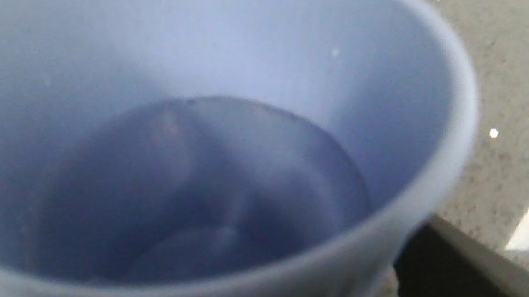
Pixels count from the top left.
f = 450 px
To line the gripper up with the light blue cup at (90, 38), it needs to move 3.4 cm left.
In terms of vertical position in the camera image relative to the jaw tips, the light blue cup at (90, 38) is further up.
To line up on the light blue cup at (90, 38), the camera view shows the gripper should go up.
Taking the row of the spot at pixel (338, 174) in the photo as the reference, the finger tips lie below it.
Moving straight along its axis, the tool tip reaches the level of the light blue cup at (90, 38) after 0.7 cm.
